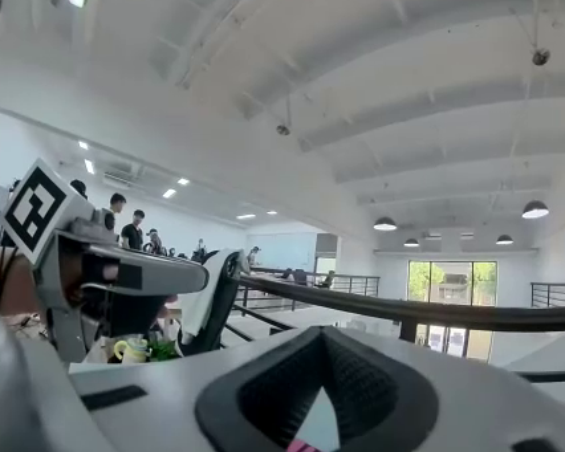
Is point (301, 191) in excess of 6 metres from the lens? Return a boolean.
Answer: False
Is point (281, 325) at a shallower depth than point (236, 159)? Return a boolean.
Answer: True
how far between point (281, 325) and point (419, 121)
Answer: 3.68 metres or so.
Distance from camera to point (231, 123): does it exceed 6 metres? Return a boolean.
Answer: False
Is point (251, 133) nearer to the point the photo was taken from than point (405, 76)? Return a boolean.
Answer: False
